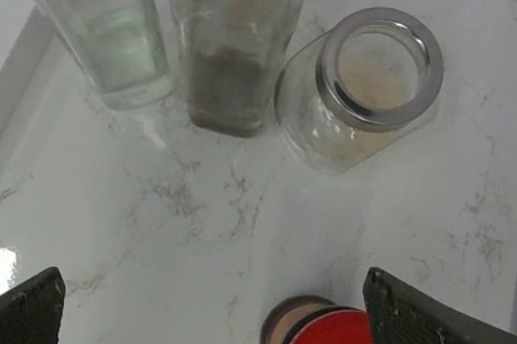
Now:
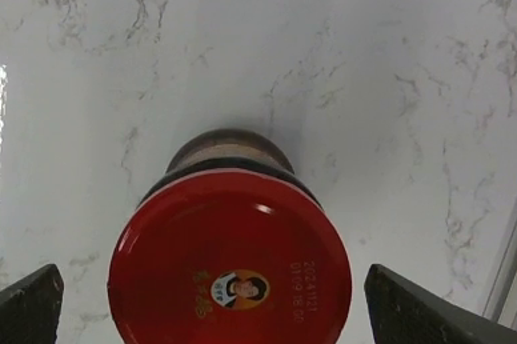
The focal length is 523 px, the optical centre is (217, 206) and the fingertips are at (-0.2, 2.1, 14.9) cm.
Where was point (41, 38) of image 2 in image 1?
[173, 236]
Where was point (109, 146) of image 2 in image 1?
[217, 309]
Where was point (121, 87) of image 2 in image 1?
[226, 268]
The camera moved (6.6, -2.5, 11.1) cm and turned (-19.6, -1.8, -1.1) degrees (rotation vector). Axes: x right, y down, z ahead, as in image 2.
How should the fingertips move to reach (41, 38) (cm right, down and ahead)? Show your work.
Match in image 1: (173, 236)
Lens distortion: small
Without the rotation = (173, 236) rotated by (19.6, 1.8, 1.1) degrees = (189, 52)
Disparity in x = 189 - 41 = 148 px
Pixels from centre = 189 - 217 = -28 px
Depth = (focal length * move right - pixels from centre * move ahead) / disparity = (523 * 6.6 - (-28) * 11.1) / 148 = (3451.8 - (-310.8)) / 148 = 3762.6 / 148 = 25.4 cm
Right of the camera = (x - centre x) * depth / focal length = (41 - 217) * 25.4 / 523 = -8.5 cm
Down from the camera = (y - centre y) * depth / focal length = (38 - 206) * 25.4 / 523 = -8.2 cm
Offset = (right, down, depth) - fingertips = (-8.5, -8.2, 25.4) - (-0.2, 2.1, 14.9) = (-8.3, -10.3, 10.5) cm
If I closed now, would that point be between the fingertips? no
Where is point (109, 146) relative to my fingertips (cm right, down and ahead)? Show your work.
Match in image 1: (217, 309)
Lens distortion: small
Without the rotation = (217, 309) rotated by (19.6, 1.8, 1.1) degrees = (233, 128)
Disparity in x = 233 - 109 = 124 px
Pixels from centre = 233 - 217 = 16 px
Depth = (focal length * move right - pixels from centre * move ahead) / disparity = (523 * 6.6 - 16 * 11.1) / 124 = (3451.8 - 177.6) / 124 = 3274.2 / 124 = 26.4 cm
Right of the camera = (x - centre x) * depth / focal length = (109 - 217) * 26.4 / 523 = -5.5 cm
Down from the camera = (y - centre y) * depth / focal length = (146 - 206) * 26.4 / 523 = -3.0 cm
Offset = (right, down, depth) - fingertips = (-5.5, -3.0, 26.4) - (-0.2, 2.1, 14.9) = (-5.3, -5.1, 11.5) cm
If I closed now, would that point be between the fingertips? no
